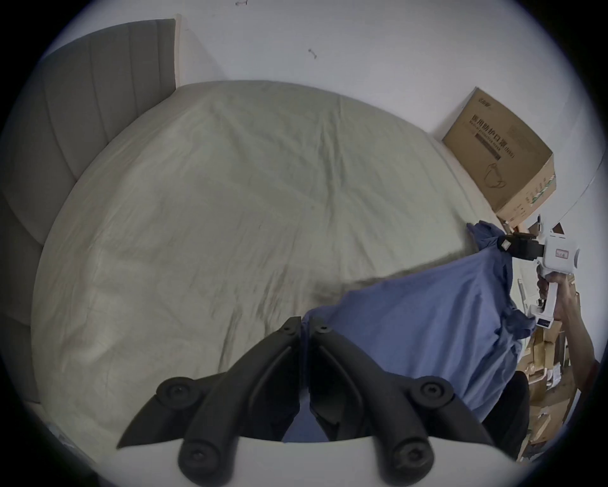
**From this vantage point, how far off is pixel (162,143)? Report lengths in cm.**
23.7 cm

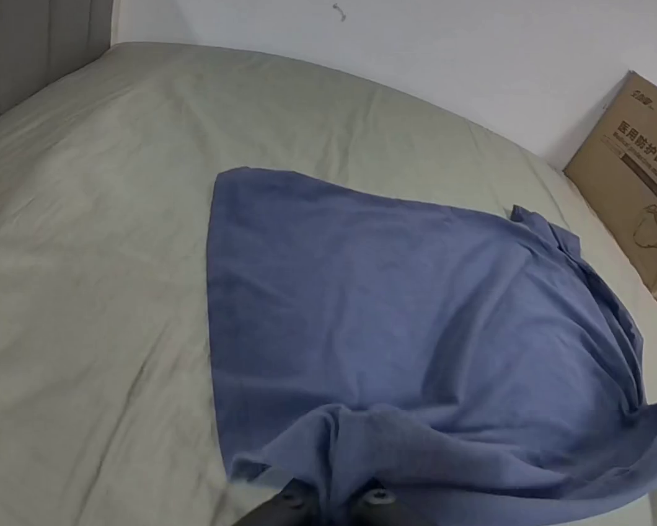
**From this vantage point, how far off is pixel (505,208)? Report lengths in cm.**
57.7 cm

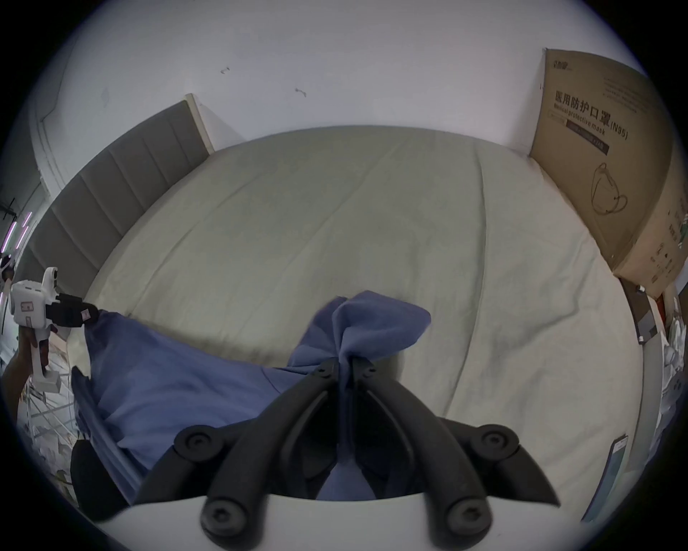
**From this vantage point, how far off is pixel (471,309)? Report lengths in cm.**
18.6 cm

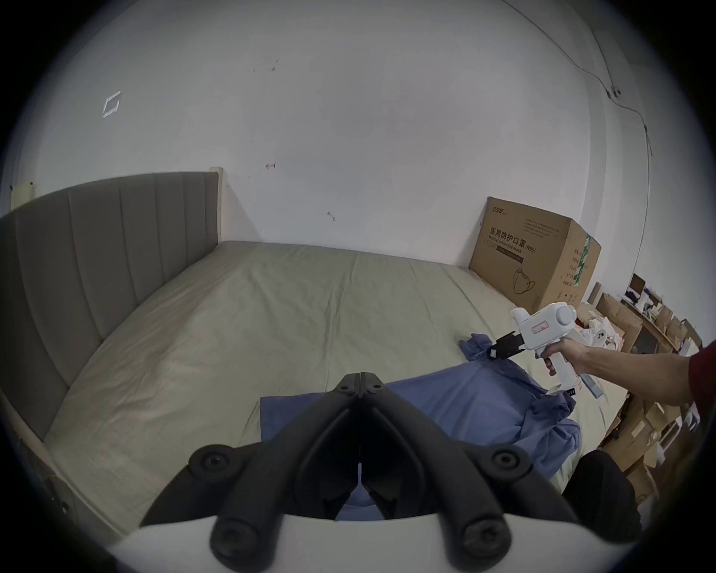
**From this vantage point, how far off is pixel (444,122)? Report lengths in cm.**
86.0 cm

